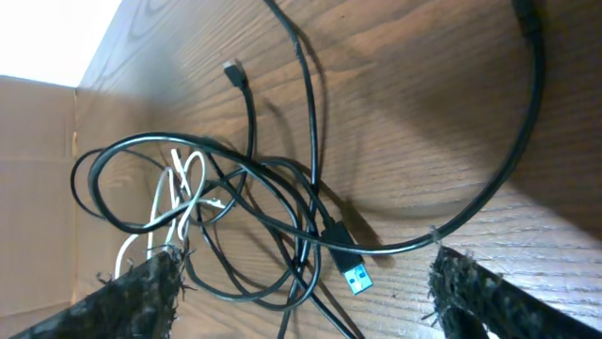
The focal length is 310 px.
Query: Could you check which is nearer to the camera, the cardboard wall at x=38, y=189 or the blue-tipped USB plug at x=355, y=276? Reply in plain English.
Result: The blue-tipped USB plug is closer.
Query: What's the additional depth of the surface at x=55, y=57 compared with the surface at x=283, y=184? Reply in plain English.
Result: The gap is 522 mm.
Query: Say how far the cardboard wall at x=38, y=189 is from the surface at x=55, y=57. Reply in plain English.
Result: 348 mm or so.
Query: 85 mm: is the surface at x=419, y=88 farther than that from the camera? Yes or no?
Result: yes
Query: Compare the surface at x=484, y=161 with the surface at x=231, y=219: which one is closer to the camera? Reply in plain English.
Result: The surface at x=484, y=161, it seems.
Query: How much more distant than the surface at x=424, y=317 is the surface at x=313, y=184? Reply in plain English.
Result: 50 mm.
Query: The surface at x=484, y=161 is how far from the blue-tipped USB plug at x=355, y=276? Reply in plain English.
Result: 93 mm
